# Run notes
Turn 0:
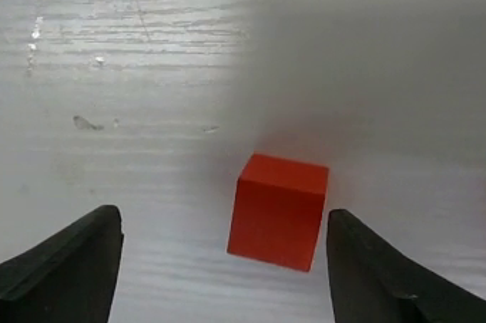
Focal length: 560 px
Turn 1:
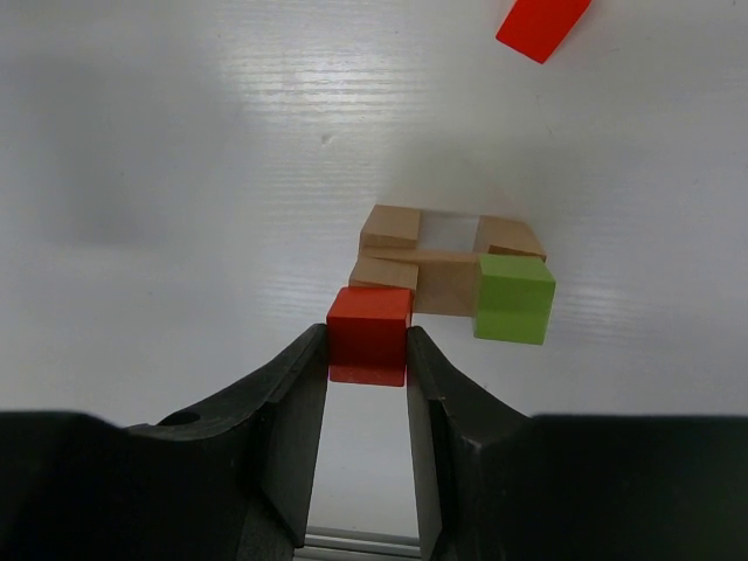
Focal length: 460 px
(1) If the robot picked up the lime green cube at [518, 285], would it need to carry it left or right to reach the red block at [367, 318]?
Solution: left
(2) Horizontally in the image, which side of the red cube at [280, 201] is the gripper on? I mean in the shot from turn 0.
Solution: left
